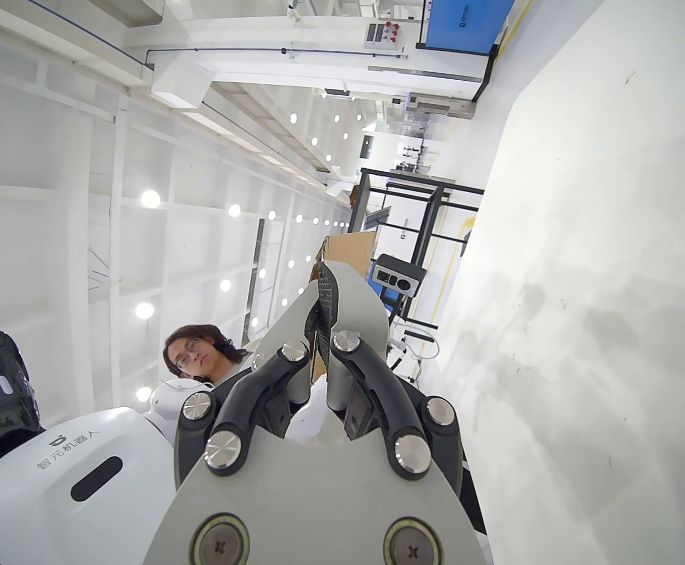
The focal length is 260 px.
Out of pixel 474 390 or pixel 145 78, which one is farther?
pixel 145 78

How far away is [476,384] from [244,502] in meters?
0.423

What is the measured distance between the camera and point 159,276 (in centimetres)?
357.6

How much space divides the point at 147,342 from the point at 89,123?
276.1cm

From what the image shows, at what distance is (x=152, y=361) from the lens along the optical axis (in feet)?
12.234

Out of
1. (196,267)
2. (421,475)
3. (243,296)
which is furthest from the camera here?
(243,296)

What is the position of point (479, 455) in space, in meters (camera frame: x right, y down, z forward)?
(0.194, 0.227, 0.308)

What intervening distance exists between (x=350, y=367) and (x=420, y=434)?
0.027 m

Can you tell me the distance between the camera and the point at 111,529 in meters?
0.278

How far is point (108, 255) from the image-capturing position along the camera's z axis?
300.5 cm

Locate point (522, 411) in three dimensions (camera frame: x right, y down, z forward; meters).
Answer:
(0.204, 0.141, 0.252)

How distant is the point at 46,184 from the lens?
243.8 cm

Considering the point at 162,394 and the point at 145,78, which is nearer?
the point at 162,394

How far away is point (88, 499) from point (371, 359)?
44.5 cm

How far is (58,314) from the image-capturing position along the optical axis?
2.722 metres

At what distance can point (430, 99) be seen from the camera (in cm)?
316.2

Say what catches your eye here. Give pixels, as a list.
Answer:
- carton [348,249]

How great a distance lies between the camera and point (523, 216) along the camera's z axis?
351 mm
